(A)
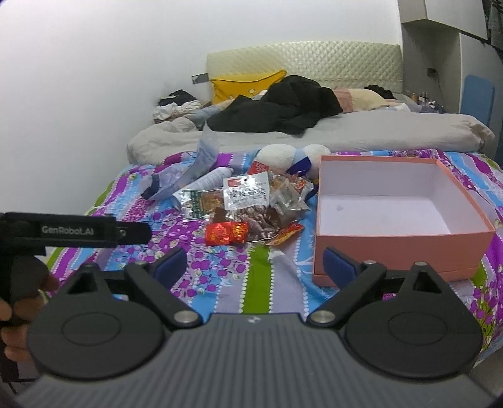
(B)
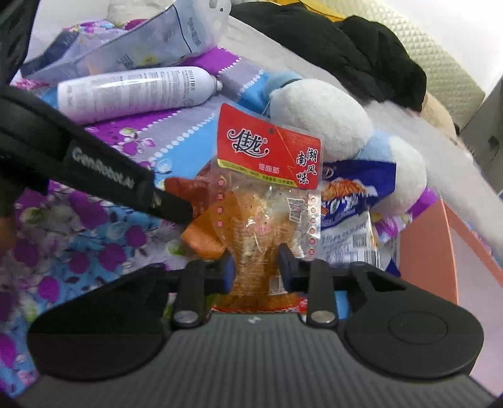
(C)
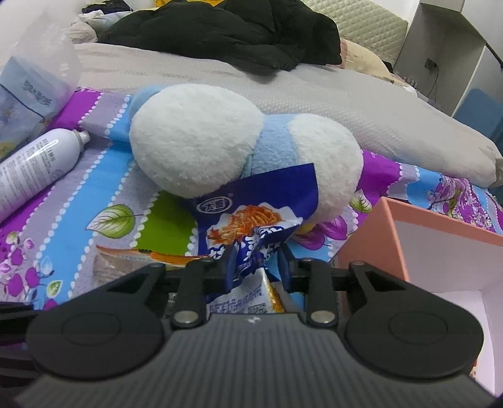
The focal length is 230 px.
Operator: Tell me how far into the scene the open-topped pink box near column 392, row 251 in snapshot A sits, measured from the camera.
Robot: About 30.3 cm from the camera.
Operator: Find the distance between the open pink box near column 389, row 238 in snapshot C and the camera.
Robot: The open pink box near column 389, row 238 in snapshot C sits about 10.5 cm away.
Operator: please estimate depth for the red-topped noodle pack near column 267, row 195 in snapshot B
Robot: Depth: 15.3 cm.
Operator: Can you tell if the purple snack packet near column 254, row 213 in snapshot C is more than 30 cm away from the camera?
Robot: No.
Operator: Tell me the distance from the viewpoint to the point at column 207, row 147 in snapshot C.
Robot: Its depth is about 17.5 cm.
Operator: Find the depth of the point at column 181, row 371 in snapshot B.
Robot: The point at column 181, row 371 in snapshot B sits about 3.7 cm away.
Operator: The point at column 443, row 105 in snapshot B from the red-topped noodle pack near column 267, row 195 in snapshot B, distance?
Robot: Roughly 188.7 cm in a straight line.
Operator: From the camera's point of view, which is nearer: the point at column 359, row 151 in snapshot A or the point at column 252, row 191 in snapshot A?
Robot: The point at column 252, row 191 in snapshot A.
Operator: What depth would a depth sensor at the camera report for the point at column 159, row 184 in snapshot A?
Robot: Looks like 68.2 cm.
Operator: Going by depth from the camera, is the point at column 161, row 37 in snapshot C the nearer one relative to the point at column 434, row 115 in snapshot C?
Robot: Yes.
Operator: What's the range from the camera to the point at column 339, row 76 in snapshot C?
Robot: About 55.8 cm from the camera.
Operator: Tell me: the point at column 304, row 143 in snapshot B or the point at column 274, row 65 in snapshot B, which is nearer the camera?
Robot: I'd say the point at column 304, row 143 in snapshot B.
